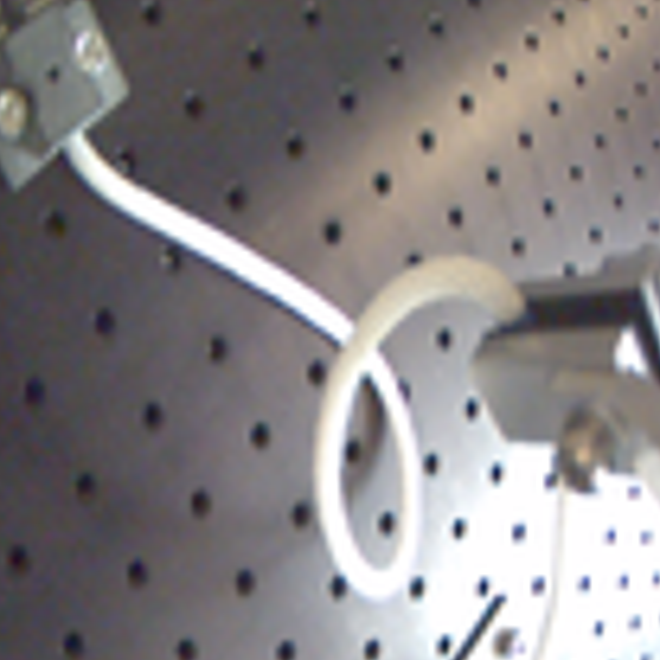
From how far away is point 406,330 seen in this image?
0.231 m

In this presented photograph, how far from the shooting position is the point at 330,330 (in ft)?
0.694

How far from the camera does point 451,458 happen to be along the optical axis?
241 mm

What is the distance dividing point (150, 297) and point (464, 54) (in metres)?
0.138

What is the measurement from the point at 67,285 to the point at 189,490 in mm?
56

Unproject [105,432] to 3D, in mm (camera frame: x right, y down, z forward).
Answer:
(-61, 21, 176)

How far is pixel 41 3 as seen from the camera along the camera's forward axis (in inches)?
6.60

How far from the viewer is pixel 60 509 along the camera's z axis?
0.169 m

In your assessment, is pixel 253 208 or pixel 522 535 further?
pixel 522 535

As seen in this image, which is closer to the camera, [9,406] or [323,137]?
[9,406]

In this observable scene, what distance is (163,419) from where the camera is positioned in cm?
18.5

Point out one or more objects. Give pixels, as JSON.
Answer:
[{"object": "cable", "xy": [233, 265]}]

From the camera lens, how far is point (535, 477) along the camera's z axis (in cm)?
26.6

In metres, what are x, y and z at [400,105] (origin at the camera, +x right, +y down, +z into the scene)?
(0.024, -0.059, 0.229)

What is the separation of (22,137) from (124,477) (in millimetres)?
74

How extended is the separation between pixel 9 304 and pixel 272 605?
0.104m

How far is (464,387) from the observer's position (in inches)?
9.65

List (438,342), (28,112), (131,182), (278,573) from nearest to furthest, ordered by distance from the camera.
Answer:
(28,112)
(131,182)
(278,573)
(438,342)
